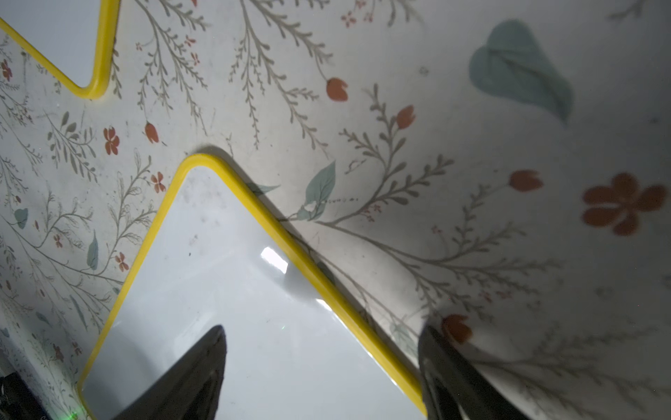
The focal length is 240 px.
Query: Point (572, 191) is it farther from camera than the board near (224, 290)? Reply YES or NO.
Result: NO
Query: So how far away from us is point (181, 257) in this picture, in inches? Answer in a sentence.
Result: Point (181, 257) sits 5.5 in from the camera.
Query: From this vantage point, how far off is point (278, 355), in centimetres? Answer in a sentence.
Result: Point (278, 355) appears at a camera distance of 12.4 cm.
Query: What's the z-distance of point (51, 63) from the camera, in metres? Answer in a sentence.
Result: Point (51, 63) is at a depth of 0.151 m.
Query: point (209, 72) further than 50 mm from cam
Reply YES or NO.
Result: YES
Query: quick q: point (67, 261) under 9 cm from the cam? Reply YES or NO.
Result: NO
